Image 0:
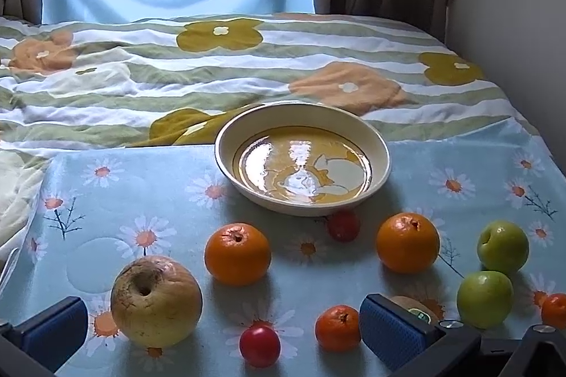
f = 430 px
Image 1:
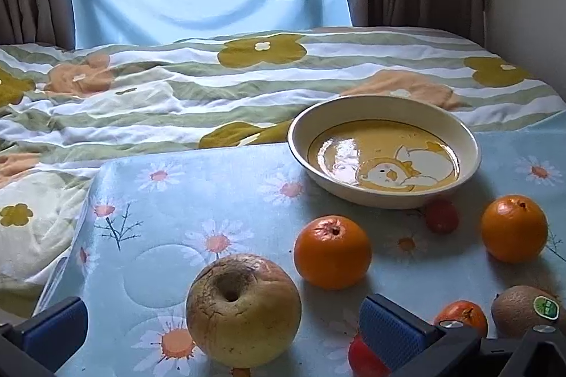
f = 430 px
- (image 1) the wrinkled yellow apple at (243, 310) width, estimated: 2.8 inches
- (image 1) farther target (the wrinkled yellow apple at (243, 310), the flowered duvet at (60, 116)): the flowered duvet
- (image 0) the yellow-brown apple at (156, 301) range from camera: 11.9 inches
